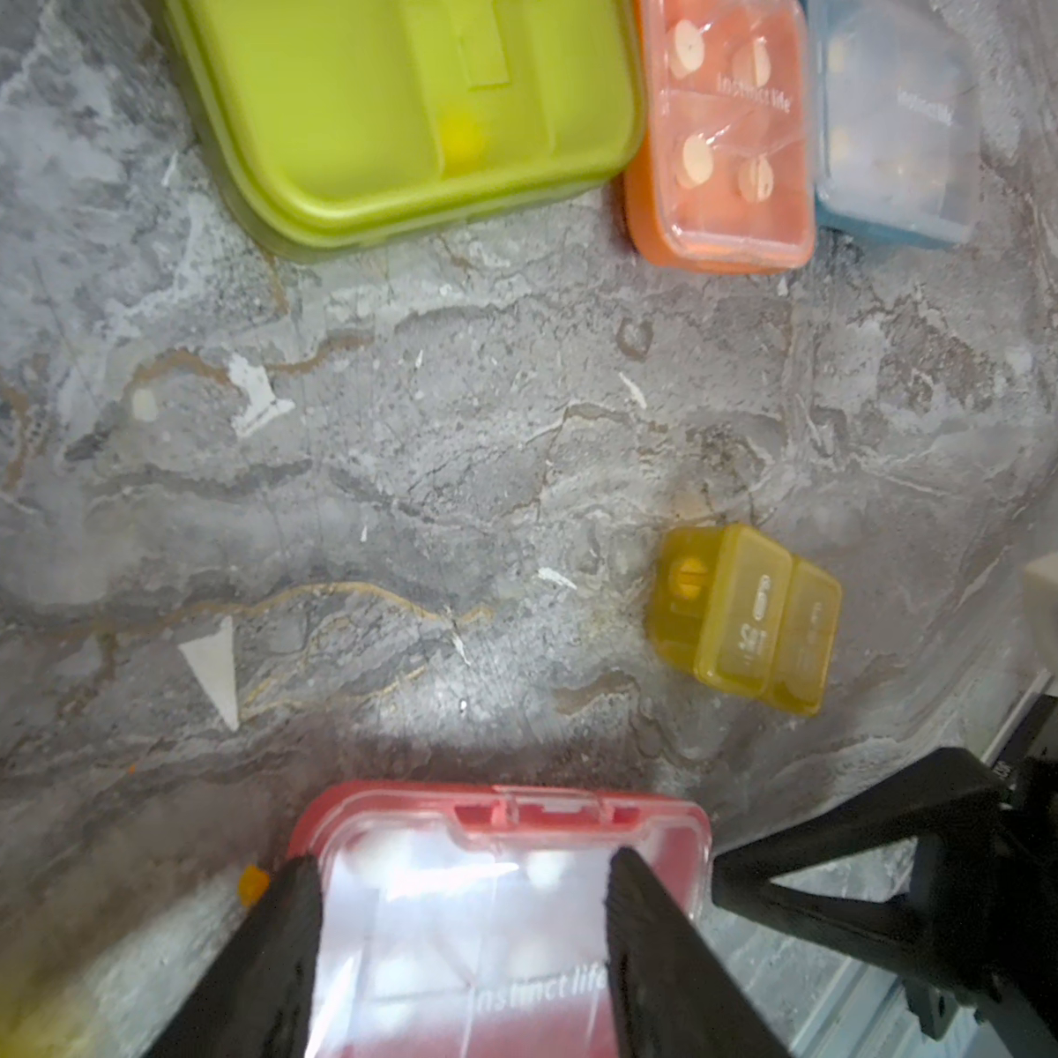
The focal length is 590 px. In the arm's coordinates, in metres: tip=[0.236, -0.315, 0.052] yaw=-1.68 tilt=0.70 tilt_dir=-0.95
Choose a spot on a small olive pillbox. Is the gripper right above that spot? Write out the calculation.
Small olive pillbox: at (744, 619)
Spot straight below the gripper: (392, 811)
Gap right in the picture ≈ 0.095 m
Gap up in the picture ≈ 0.029 m
Picture right, in the arm's axes = (cos(yaw), sin(yaw)) = (cos(-1.68), sin(-1.68)) = (-0.109, -0.994)
Picture up, in the arm's axes = (-sin(yaw), cos(yaw)) = (0.994, -0.109)
Move = gap right * picture right + gap up * picture up = 0.095 * (-0.109, -0.994) + 0.029 * (0.994, -0.109) = (0.018, -0.098) m
Target = tip + move = (0.236, -0.315) + (0.018, -0.098) = (0.254, -0.413) m
Distance to move = sqrt(0.018^2 + (-0.098)^2) = 0.100 m
Lined up (within 0.02 m)? 0.100 >= 0.02, so no
